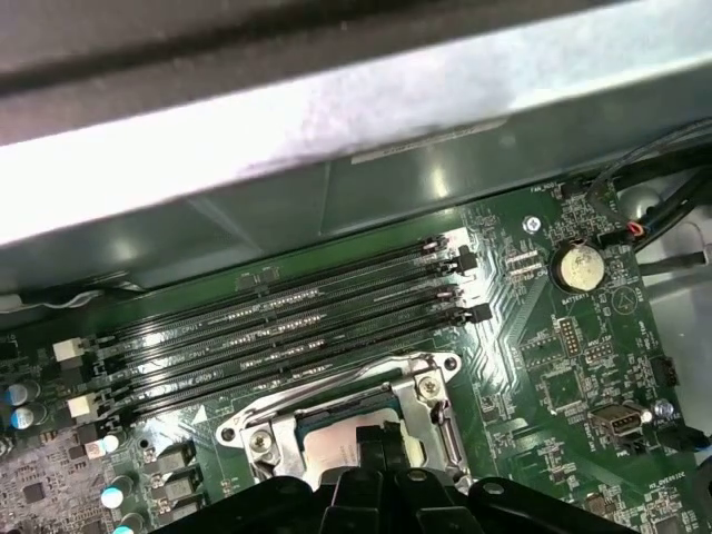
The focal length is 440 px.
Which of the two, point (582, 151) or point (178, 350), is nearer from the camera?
point (582, 151)

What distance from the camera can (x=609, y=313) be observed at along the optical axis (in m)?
0.19

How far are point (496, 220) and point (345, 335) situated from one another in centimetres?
8.1

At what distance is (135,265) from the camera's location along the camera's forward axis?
138mm

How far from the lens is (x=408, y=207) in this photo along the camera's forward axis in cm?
16.4

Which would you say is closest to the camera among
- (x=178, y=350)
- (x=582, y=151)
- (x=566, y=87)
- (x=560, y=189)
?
(x=566, y=87)

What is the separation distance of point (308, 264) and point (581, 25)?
150 millimetres

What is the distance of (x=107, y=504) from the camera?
16.1 centimetres

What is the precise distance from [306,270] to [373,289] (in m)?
0.03

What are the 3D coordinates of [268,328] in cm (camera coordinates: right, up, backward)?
(-3.4, -2.3, -17.6)

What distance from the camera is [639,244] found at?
0.682 ft

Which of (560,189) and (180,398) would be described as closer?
(180,398)

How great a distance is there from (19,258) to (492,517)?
12.2cm

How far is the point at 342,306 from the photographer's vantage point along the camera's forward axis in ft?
0.59

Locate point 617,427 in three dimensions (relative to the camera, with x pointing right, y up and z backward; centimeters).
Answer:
(10.7, -6.3, -17.7)

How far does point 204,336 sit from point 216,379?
18 millimetres

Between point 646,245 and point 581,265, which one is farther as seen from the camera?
point 646,245

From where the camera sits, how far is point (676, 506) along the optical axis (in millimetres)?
193

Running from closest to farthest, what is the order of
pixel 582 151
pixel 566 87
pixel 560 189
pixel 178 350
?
pixel 566 87 < pixel 582 151 < pixel 178 350 < pixel 560 189

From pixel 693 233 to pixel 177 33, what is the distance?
10.34 inches

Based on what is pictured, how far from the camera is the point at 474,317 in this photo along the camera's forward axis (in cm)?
17.0

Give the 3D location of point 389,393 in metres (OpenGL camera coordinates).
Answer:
(0.014, -0.049, -0.176)

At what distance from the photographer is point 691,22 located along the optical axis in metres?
0.04
